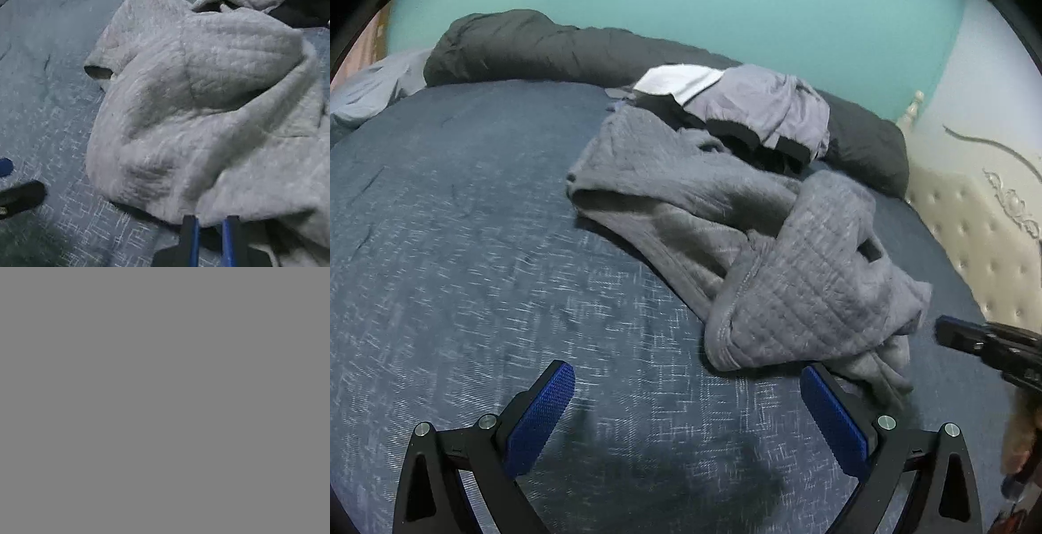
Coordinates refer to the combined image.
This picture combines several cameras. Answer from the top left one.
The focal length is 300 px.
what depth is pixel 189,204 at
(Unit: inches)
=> 7.3 inches
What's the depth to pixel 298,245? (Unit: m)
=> 0.196 meters
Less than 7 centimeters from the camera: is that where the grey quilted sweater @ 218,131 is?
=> nope
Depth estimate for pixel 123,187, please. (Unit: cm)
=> 21.6 centimeters
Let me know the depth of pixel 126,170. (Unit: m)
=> 0.203 meters
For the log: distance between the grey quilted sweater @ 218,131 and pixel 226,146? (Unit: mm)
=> 10 millimeters
